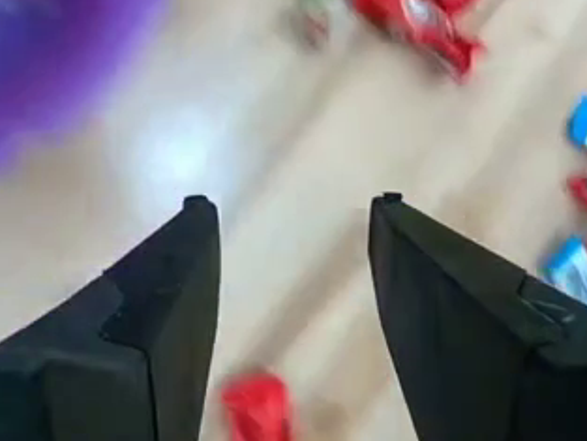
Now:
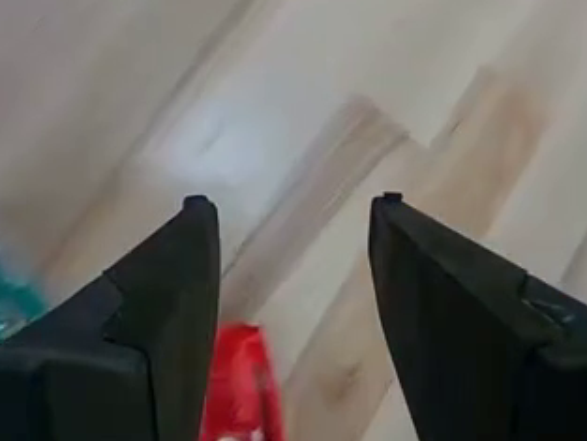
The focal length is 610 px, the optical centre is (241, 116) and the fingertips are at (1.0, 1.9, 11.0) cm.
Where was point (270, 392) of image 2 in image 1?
[288, 426]
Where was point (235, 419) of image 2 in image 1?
out of view
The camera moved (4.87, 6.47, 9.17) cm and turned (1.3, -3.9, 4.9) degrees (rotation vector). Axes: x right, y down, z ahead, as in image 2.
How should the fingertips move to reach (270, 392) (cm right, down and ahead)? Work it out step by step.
Match in image 1: (288, 426)
Lens distortion: small
Without the rotation = (288, 426) rotated by (-1.3, 3.9, -4.9) degrees = (358, 439)
Shift in x = 358 - 270 = 88 px
Pixels from centre = 358 - 241 = 117 px
Depth = (focal length * move right - pixels from centre * move ahead) / shift = (610 * 4.87 - 117 * 9.17) / 88 = (2970.7 - 1072.89) / 88 = 1897.81 / 88 = 21.6 cm
Right of the camera = (x - centre x) * depth / focal length = (270 - 241) * 21.6 / 610 = 1.0 cm
Down from the camera = (y - centre y) * depth / focal length = (392 - 116) * 21.6 / 610 = 9.8 cm
From the fingertips = (right, down, depth) - fingertips = (1.0, 9.8, 21.6) - (1.0, 1.9, 11.0) = (0.0, 7.9, 10.6) cm
Between the fingers? no
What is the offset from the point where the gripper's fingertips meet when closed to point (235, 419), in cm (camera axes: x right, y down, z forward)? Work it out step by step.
Match in image 1: out of view, so can't triangulate
Depth by eye ≈ 20.7 cm
Right of the camera = (x - centre x) * depth / focal length = (235 - 241) * 20.7 / 610 = -0.2 cm
Down from the camera = (y - centre y) * depth / focal length = (419 - 116) * 20.7 / 610 = 10.3 cm
From the fingertips = (right, down, depth) - fingertips = (-0.2, 10.3, 20.7) - (1.0, 1.9, 11.0) = (-1.2, 8.4, 9.7) cm
Between the fingers? no
